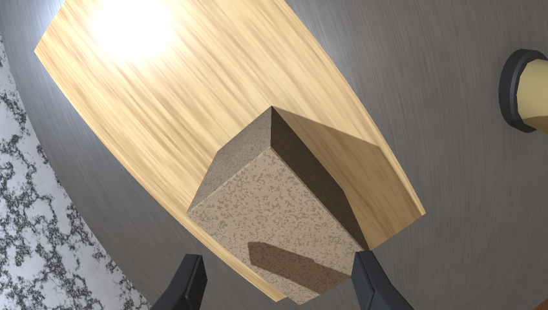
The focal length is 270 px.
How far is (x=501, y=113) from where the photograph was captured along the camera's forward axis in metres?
0.216

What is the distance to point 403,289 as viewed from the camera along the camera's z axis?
0.304 meters

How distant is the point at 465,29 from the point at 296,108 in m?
0.177

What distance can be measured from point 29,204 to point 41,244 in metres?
0.083

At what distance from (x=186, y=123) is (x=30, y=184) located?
47.0cm

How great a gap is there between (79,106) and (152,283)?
0.227 metres

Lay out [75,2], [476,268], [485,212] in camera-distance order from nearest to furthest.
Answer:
1. [75,2]
2. [485,212]
3. [476,268]

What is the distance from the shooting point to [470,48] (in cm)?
19.4

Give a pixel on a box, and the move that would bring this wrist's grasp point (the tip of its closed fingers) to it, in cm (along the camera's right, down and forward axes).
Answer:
[278,210], offset (0.0, -2.4, 2.1)

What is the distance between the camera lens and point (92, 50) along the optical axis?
0.638 ft

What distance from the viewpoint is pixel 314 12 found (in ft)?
0.621

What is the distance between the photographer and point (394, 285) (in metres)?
0.300

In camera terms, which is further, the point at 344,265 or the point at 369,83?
the point at 369,83

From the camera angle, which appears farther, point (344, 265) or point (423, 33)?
point (423, 33)

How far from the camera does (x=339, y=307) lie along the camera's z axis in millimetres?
313

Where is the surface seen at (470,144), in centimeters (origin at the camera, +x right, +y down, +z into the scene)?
(20.1, -1.0, 22.9)

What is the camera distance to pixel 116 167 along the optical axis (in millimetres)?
237

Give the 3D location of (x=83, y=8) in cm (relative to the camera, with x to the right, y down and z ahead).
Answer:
(-17.2, -13.3, 17.9)
